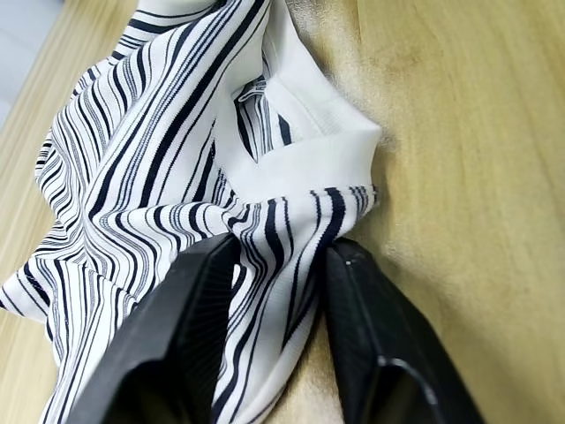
Question: Measure how far the white collar at 309,149 and the surface at 197,172 are from each other.
Answer: 6.1 cm

Question: Measure how far the surface at 421,55 and the surface at 101,320 are from each other.
Answer: 20.3 cm

Question: Measure how far the surface at 48,367 and the surface at 172,115 are from each other.
Answer: 19.6 cm

Question: Measure how far the surface at 385,16 and the surface at 514,208 are from each other.
Answer: 10.3 cm

Question: nearer the camera? the surface at 197,172 or the surface at 48,367
Answer: The surface at 197,172

Question: What distance separates the white collar at 309,149 from the camera?
Answer: 10.1 cm

